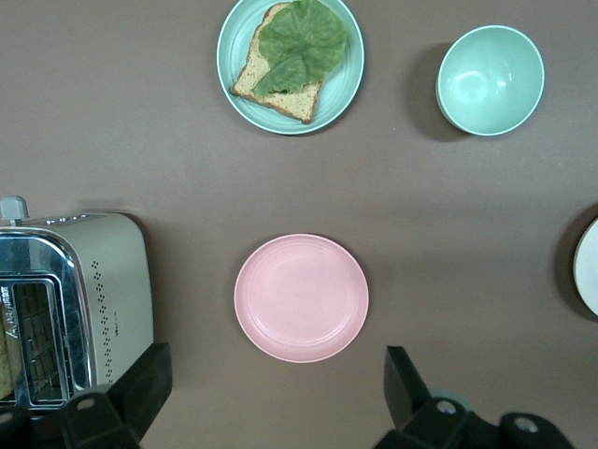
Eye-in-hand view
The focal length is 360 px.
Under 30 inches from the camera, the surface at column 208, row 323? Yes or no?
yes

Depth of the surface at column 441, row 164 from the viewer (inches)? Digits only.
20.7

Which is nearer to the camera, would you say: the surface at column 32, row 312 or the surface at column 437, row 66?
surface at column 32, row 312

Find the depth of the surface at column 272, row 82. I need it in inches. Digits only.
18.8

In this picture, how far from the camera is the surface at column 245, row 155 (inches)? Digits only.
20.8

